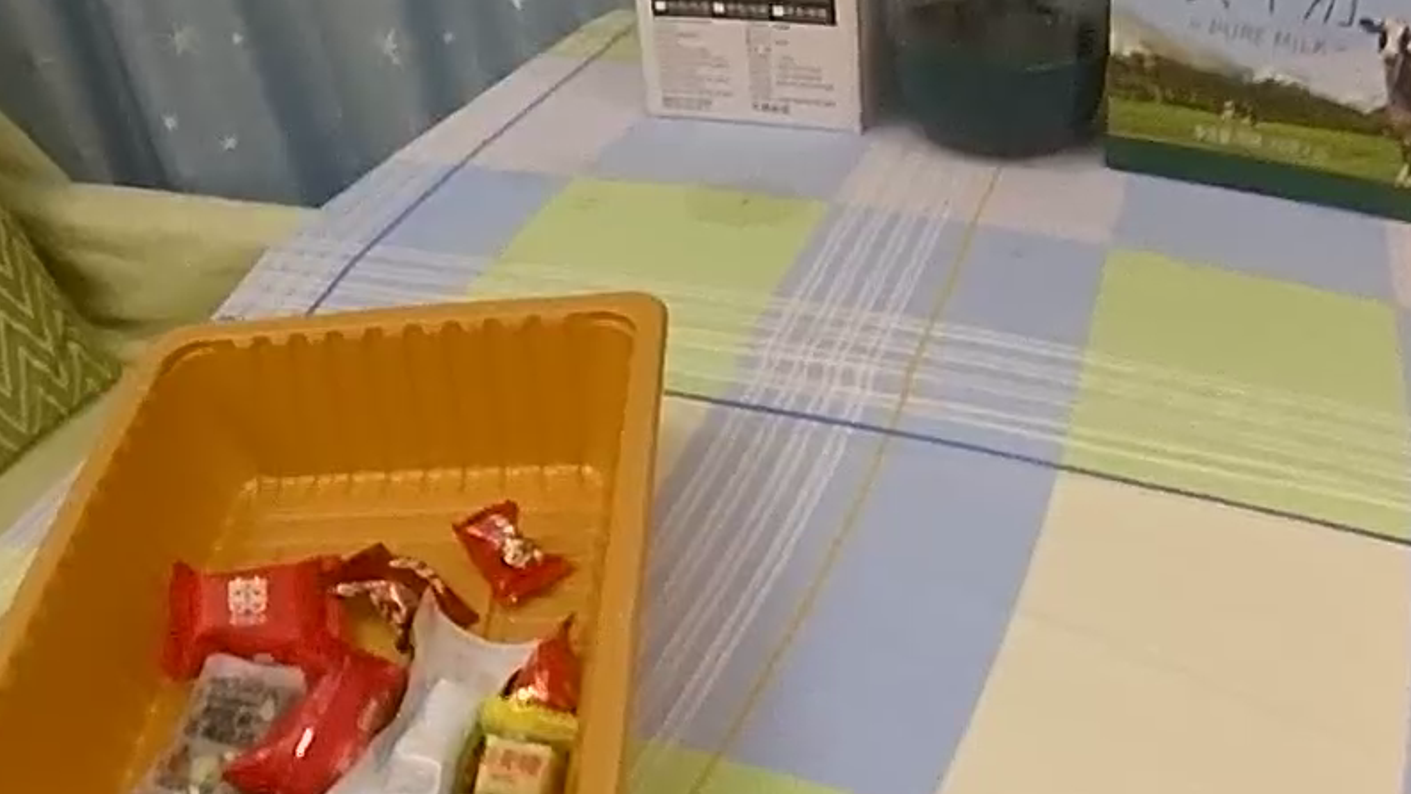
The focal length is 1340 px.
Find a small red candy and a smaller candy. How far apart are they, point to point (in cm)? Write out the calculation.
Small red candy: at (258, 615), depth ≈ 46.5 cm
Smaller candy: at (326, 727), depth ≈ 41.0 cm
Gap in the image plane ≈ 4.8 cm
Depth gap = 46.5 − 41.0 = 5.5 cm
Distance = √(gap in the image plane² + depth gap²) = √(4.8² + 5.5²) = 7.3 cm
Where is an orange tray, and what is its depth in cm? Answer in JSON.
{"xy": [337, 429], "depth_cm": 54.5}
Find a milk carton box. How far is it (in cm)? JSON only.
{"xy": [1365, 4], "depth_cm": 53.6}
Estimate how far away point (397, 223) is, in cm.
71.8
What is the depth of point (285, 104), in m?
1.274
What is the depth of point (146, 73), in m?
1.255
